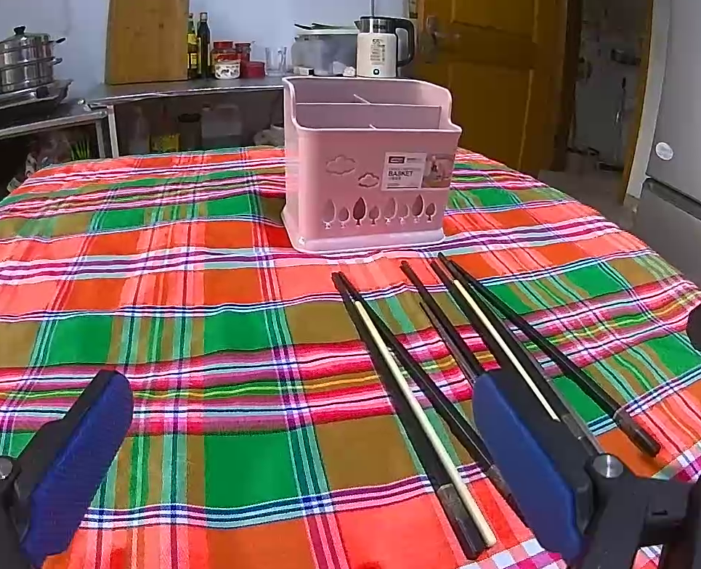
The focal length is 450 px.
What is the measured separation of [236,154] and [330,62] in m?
1.127

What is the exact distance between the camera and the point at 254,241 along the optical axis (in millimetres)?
392

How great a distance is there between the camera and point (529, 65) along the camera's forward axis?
1803 millimetres

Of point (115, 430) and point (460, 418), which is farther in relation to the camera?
point (460, 418)

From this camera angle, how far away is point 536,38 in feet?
5.708

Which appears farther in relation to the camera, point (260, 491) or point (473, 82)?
point (473, 82)

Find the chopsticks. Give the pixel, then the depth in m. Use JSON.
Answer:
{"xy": [408, 395], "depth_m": 0.248}

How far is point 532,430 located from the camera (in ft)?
0.276

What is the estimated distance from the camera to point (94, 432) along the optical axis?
0.082 metres

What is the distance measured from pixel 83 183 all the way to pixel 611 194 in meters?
3.376

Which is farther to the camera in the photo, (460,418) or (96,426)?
(460,418)

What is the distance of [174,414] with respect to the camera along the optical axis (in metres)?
0.219

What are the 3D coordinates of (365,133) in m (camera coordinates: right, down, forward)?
(0.013, -0.120, 0.342)

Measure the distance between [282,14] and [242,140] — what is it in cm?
57.1

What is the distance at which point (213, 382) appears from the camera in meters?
0.245

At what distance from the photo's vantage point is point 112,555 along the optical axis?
0.473ft

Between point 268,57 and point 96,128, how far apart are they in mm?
814

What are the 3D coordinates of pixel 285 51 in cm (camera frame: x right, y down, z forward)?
(-25.5, -96.0, 165.0)
